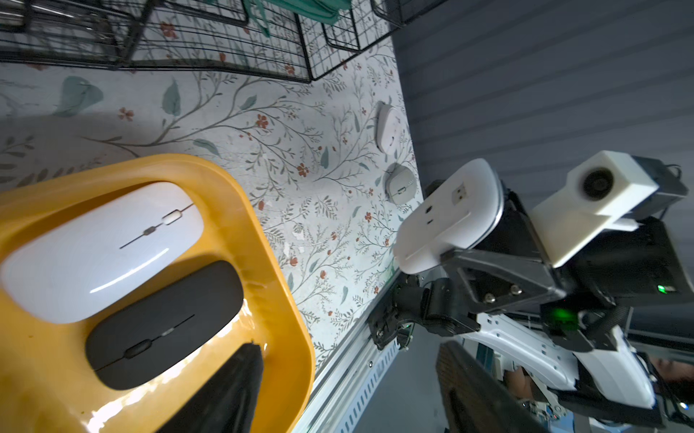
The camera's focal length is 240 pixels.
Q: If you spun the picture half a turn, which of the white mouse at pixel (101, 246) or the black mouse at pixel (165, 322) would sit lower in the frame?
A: the white mouse
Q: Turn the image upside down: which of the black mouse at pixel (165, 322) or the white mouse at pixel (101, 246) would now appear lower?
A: the white mouse
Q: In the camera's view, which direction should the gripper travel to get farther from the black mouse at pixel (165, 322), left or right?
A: right
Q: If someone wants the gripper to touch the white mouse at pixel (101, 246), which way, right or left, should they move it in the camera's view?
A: left
